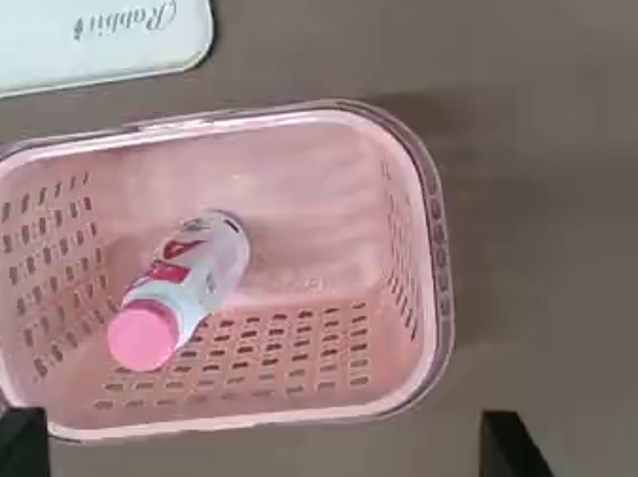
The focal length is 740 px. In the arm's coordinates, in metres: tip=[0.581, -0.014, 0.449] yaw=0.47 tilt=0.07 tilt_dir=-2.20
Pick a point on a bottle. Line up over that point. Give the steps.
Bottle: pixel (197, 265)
Going straight down, the gripper lands at: (342, 157)
Offset right in the picture ≈ -0.092 m
Offset up in the picture ≈ -0.057 m
Picture right, in the arm's axes = (cos(yaw), sin(yaw)) = (cos(0.47), sin(0.47)) = (0.892, 0.453)
Picture up, in the arm's axes = (-sin(yaw), cos(yaw)) = (-0.453, 0.892)
Move = offset right · picture right + offset up · picture up = -0.092 · (0.892, 0.453) + (-0.057) · (-0.453, 0.892) = (-0.056, -0.093) m
New position = tip + move = (0.581, -0.014) + (-0.056, -0.093) = (0.525, -0.107) m
Length of the move = √((-0.056)² + (-0.093)²) = 0.109 m
Lined up before the move (within 0.02 m)? 0.109 ≥ 0.02, so no
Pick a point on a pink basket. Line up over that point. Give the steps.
Pink basket: pixel (332, 332)
Going straight down, the gripper lands at: (342, 157)
Offset right in the picture ≈ -0.006 m
Offset up in the picture ≈ -0.127 m
Picture right, in the arm's axes = (cos(yaw), sin(yaw)) = (cos(0.47), sin(0.47)) = (0.892, 0.453)
Picture up, in the arm's axes = (-sin(yaw), cos(yaw)) = (-0.453, 0.892)
Move = offset right · picture right + offset up · picture up = -0.006 · (0.892, 0.453) + (-0.127) · (-0.453, 0.892) = (0.052, -0.116) m
New position = tip + move = (0.581, -0.014) + (0.052, -0.116) = (0.633, -0.130) m
Length of the move = √(0.052² + (-0.116)²) = 0.127 m
Lined up before the move (within 0.02 m)? 0.127 ≥ 0.02, so no
